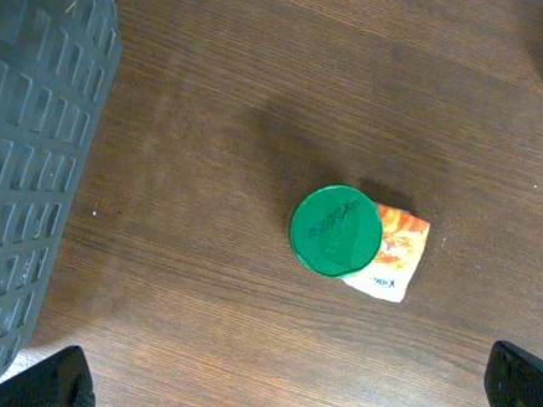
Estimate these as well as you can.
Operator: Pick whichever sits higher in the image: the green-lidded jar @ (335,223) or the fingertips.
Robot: The green-lidded jar @ (335,223).
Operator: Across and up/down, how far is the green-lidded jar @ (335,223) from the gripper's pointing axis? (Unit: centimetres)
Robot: Right: 3.1 cm and down: 5.3 cm.
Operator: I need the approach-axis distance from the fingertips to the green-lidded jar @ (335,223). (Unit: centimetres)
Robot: 18.6 cm.
